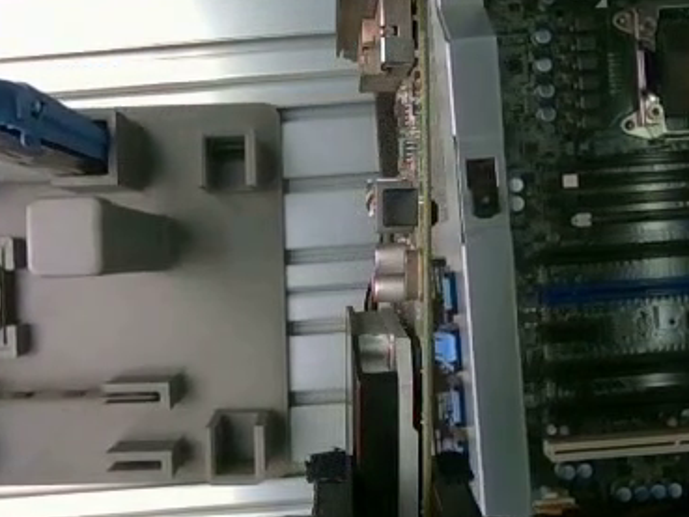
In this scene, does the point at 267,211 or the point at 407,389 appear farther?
the point at 267,211

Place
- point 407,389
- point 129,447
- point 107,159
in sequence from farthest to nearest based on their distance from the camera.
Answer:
point 129,447 > point 107,159 > point 407,389

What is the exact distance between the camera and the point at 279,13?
41.1 centimetres

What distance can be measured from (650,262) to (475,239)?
0.192 m

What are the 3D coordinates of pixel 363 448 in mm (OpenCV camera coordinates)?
(4, 37, 143)

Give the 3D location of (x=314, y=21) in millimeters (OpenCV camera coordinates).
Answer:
(-17, -133, 411)

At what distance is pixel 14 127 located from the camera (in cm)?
26.7

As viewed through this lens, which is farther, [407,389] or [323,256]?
[323,256]

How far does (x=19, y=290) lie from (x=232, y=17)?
0.634 feet

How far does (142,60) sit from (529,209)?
230 millimetres

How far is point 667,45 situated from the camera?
0.389 meters

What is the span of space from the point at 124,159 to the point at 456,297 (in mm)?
202

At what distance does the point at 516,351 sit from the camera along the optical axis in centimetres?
24.3

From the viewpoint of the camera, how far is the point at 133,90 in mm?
414

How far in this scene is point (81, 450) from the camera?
0.411 meters

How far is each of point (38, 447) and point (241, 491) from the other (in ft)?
0.382

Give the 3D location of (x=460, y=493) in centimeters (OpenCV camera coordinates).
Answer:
(2.1, 4.2, 13.1)

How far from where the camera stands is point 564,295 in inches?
15.40

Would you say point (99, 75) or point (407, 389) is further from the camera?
point (99, 75)

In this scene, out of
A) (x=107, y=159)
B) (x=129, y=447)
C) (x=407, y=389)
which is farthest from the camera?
(x=129, y=447)

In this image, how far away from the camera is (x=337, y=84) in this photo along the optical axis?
41.2cm

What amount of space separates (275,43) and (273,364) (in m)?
0.180

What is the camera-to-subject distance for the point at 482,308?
0.243 metres
